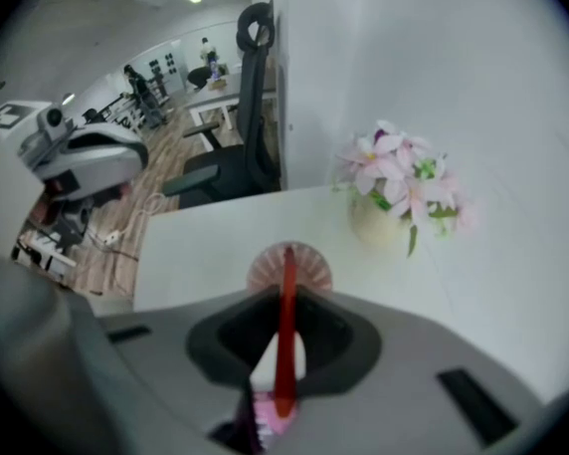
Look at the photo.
- Let me know whether pixel [373, 95] is farther from the camera than 10 cm. Write 1 for yes and 0 for no.
- 1
- What distance separates pixel [238, 160] from the camera? A rough figure will do. Tell me briefly.
- About 81 cm from the camera.
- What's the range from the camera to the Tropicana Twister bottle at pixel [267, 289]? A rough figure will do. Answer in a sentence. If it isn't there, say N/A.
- N/A
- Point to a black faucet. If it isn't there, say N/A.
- N/A
